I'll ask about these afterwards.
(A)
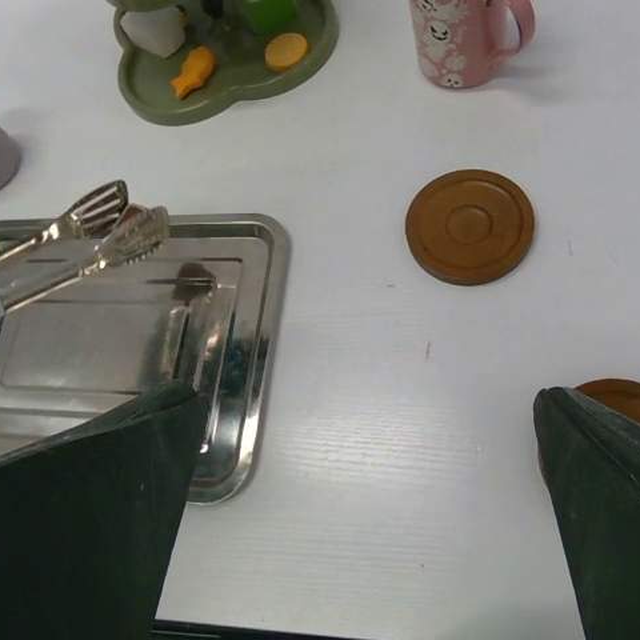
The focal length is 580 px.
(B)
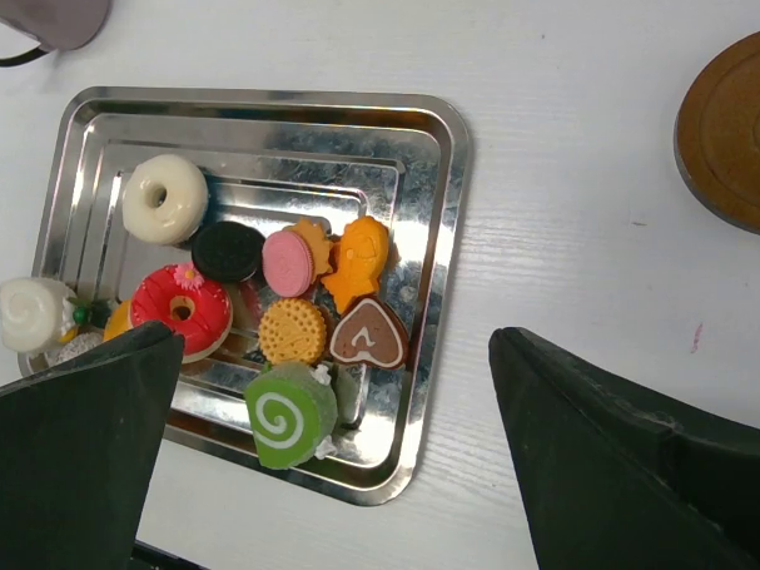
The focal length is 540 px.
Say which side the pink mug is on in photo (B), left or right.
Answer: Left.
